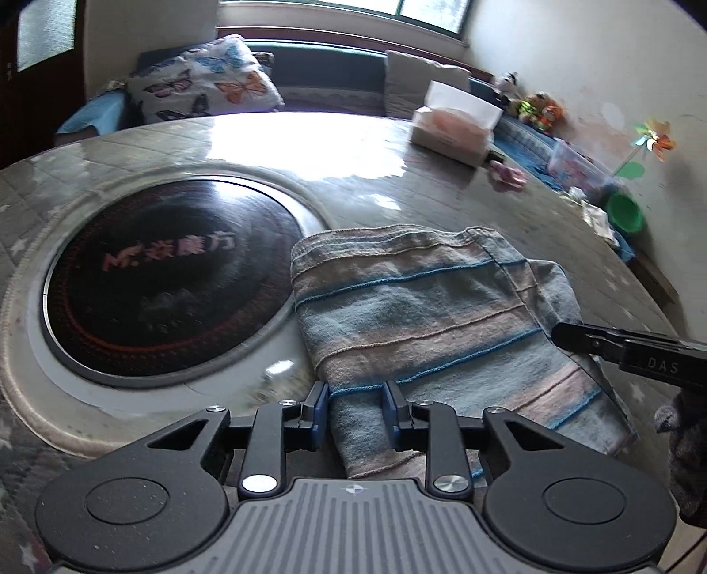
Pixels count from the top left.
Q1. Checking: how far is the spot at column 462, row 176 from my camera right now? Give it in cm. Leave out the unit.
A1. 42.6

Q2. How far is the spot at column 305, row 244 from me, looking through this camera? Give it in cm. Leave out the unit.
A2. 21.6

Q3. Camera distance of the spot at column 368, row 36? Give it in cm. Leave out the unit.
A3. 185.0

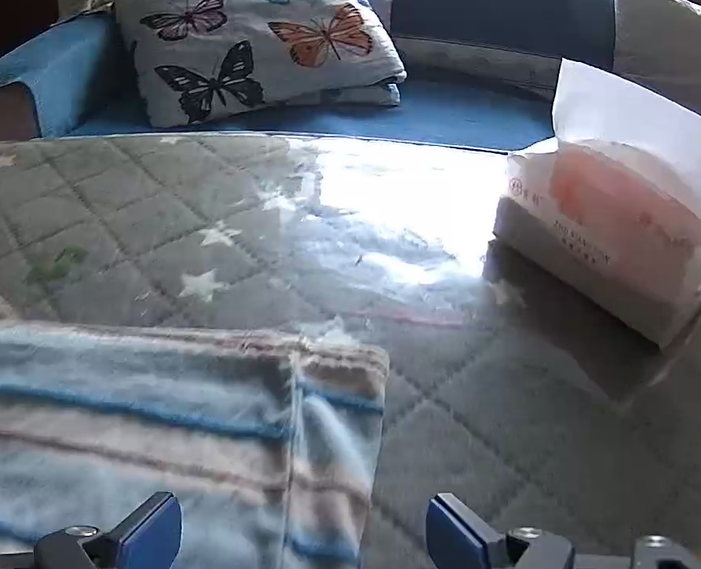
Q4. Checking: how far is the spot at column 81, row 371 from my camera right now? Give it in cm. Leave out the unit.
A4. 22.6

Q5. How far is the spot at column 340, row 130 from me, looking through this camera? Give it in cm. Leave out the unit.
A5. 125.1

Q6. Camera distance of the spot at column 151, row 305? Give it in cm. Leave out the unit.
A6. 27.1

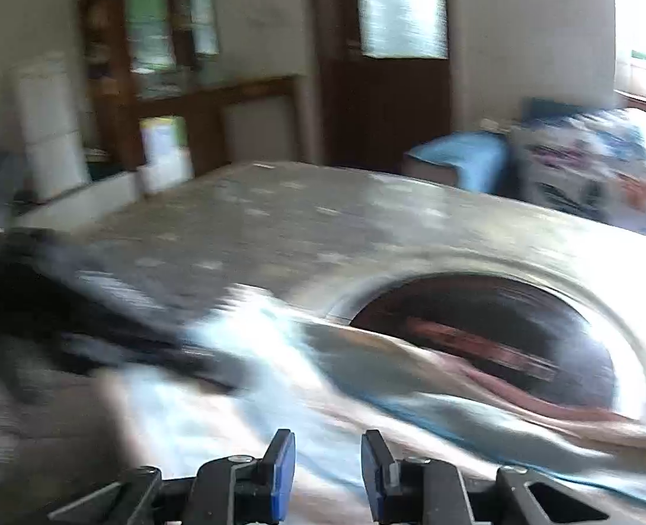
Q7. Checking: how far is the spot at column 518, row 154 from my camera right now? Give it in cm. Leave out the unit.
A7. 146.6

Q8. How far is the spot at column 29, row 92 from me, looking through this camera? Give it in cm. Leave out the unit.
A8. 324.9

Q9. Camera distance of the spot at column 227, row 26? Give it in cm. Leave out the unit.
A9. 262.7

